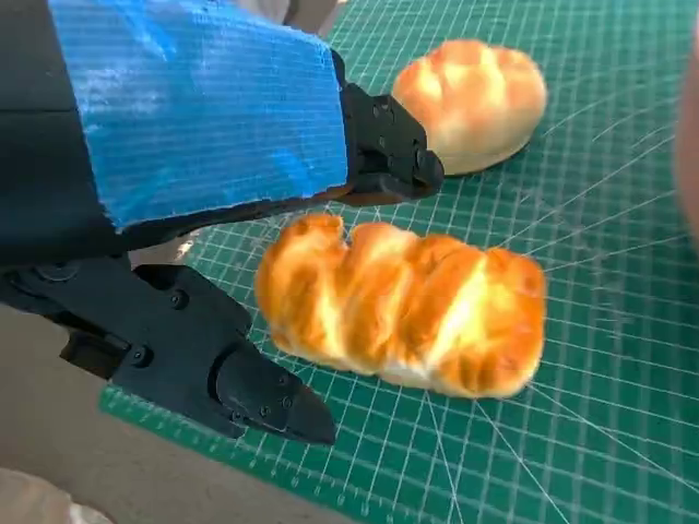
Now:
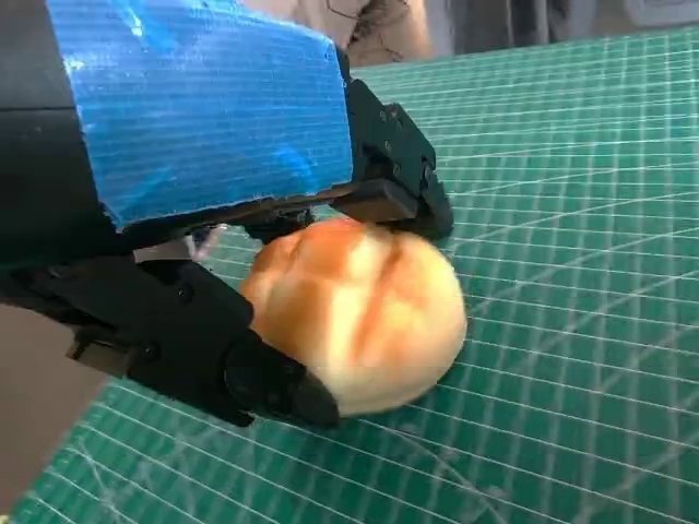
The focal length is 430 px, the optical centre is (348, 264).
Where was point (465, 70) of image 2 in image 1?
out of view
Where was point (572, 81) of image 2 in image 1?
out of view
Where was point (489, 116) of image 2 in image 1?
out of view
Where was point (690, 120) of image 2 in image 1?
out of view
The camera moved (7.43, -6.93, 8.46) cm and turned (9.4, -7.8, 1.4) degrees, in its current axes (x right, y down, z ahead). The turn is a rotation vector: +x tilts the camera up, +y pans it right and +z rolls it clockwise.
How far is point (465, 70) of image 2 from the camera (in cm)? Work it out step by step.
Same point in image 1: out of view, so can't triangulate
Depth by eye: about 28.7 cm
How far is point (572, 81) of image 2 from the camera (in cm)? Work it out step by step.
Same point in image 1: out of view, so can't triangulate
Depth by eye: about 24.0 cm
